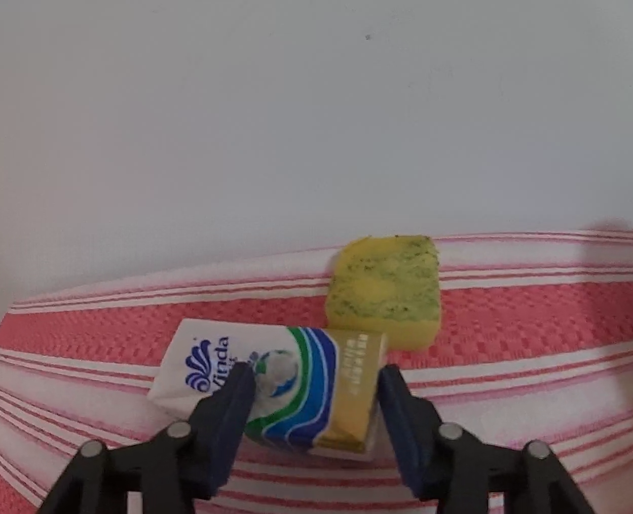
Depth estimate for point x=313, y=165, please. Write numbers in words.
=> Twenty centimetres.
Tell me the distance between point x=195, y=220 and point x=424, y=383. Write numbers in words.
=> Nineteen centimetres.
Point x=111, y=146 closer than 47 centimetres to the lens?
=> Yes.
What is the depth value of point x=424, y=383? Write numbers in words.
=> Twelve centimetres.
